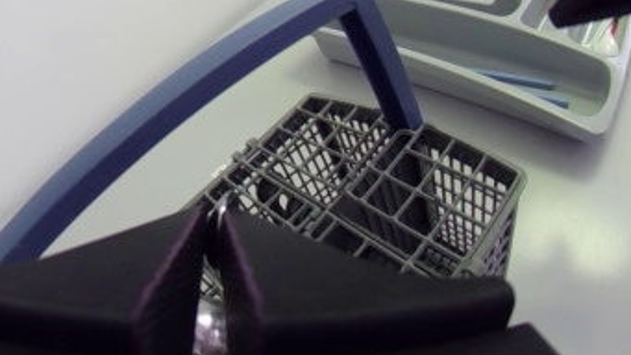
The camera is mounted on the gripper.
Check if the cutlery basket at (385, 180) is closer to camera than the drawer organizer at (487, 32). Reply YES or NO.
YES.
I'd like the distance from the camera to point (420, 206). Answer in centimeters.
20.9 centimeters.
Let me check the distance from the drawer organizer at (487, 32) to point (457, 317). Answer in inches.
15.5 inches.
